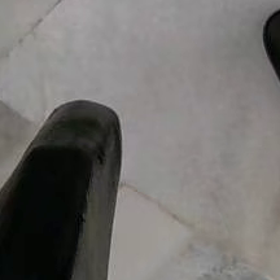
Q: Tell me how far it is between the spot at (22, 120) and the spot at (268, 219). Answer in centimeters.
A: Somewhere around 34.0cm.
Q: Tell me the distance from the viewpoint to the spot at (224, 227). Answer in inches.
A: Estimated at 26.8in.
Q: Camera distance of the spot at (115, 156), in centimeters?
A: 9.8cm, roughly.
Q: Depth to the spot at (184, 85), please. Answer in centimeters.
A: Depth: 64.4cm.
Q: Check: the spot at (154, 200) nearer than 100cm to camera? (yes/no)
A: Yes.
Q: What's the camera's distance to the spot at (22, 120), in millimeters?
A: It's about 703mm away.
